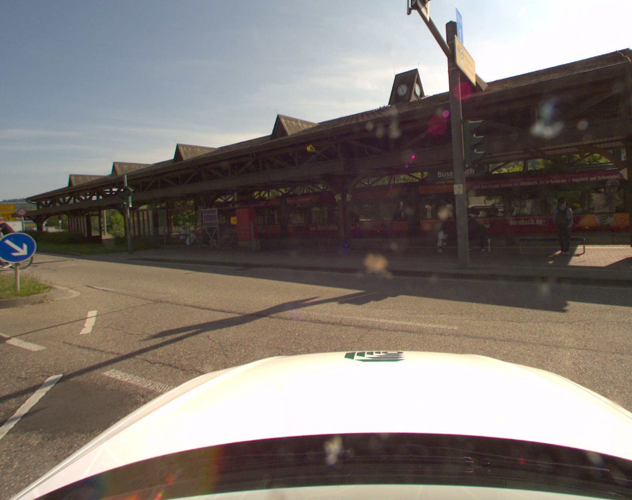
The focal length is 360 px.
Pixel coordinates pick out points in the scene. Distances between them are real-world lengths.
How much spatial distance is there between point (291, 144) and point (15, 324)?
1134 centimetres

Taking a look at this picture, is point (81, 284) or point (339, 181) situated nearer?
point (81, 284)

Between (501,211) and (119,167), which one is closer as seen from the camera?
(501,211)

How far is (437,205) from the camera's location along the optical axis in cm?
2004

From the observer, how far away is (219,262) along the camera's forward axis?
12977mm

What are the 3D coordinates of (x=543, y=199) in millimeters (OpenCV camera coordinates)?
(11462, -2475, 16383)

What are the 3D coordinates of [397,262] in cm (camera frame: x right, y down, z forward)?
(249, 37, 1063)

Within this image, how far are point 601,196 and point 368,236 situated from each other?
41.7 ft

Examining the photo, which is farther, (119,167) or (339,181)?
(119,167)

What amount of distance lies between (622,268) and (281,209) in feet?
77.0

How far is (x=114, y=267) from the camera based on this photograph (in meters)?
14.5

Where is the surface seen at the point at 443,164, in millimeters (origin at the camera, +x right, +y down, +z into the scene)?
(4549, -3001, 12046)

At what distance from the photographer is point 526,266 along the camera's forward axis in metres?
8.49

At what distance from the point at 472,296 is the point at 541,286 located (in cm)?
161

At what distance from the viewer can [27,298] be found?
8221mm

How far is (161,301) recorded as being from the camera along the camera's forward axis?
7.77 m

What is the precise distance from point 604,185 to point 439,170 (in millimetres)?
9530

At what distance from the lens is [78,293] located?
9.20 m

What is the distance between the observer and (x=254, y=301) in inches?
281

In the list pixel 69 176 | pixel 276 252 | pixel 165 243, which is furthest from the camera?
pixel 69 176

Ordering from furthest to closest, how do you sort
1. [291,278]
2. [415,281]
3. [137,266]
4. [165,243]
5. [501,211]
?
[165,243], [501,211], [137,266], [291,278], [415,281]

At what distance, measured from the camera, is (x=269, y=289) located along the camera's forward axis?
813cm

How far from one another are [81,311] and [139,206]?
24.0 metres
